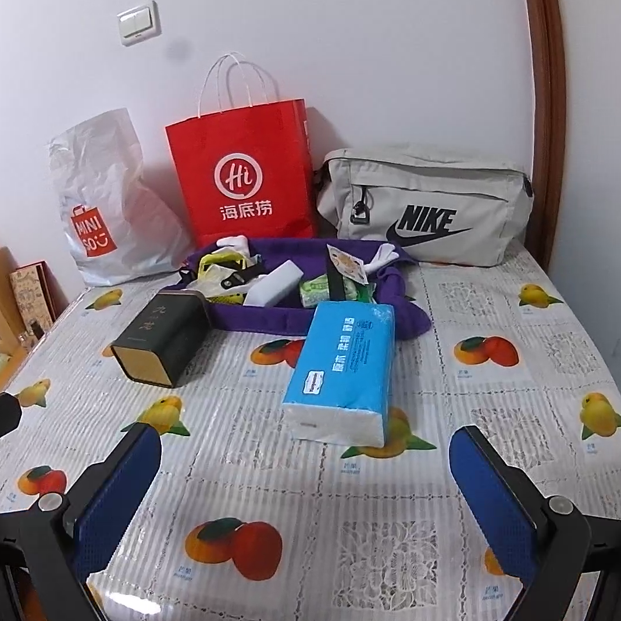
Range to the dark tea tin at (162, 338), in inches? 15.3 inches.
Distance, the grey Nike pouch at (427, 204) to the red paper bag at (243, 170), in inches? 12.1 inches.
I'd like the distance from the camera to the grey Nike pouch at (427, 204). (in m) 0.518 meters.
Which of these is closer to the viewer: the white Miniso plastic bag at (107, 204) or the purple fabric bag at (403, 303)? The purple fabric bag.
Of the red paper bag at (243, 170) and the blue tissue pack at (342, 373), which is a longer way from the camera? The red paper bag.
